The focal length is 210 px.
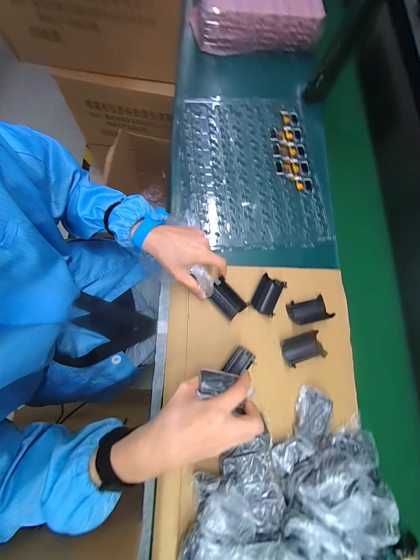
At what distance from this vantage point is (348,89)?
479 millimetres

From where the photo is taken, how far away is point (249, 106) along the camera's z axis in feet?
1.649

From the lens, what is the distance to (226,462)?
31.8 centimetres

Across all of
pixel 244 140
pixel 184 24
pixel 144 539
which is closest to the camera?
pixel 144 539

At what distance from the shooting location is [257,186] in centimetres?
45.3

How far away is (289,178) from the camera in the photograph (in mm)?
466

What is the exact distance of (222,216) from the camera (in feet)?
1.406

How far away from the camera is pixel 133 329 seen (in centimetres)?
48.9

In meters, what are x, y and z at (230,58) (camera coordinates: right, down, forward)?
(0.053, -0.574, 0.542)

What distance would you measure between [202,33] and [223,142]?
1.054 ft

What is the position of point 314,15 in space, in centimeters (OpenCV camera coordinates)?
(27.0, -68.1, 53.9)

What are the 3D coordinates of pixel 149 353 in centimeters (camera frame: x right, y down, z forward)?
(-14.5, 17.5, 50.0)

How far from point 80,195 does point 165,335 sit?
0.275 meters

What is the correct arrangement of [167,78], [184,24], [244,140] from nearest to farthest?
[244,140], [184,24], [167,78]

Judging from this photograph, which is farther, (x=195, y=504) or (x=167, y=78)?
(x=167, y=78)

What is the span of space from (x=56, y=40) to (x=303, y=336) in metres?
1.079

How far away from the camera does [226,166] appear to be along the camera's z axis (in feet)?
1.483

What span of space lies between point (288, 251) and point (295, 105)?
0.372m

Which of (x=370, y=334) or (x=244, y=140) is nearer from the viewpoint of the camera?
(x=244, y=140)

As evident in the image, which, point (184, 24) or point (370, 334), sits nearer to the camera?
point (184, 24)

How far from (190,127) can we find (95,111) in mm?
580

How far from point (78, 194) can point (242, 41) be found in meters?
0.578

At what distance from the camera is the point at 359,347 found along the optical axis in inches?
40.23
